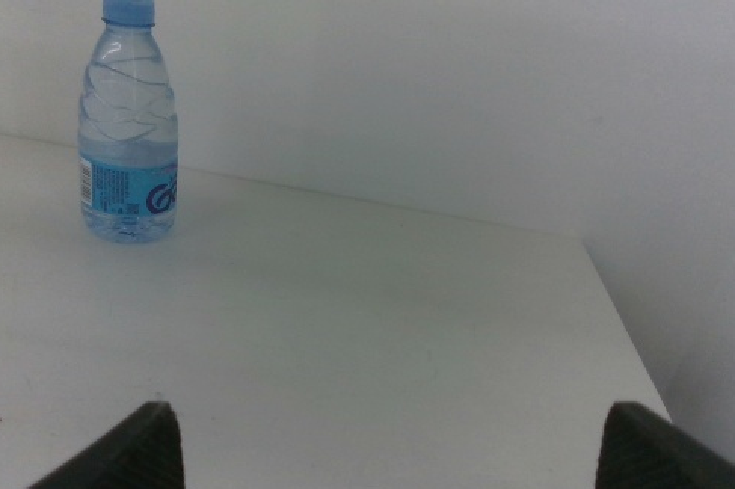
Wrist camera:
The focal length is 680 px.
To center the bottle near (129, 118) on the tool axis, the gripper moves one hundred fifty-nine millimetres left and eight millimetres up.
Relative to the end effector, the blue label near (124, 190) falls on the left.
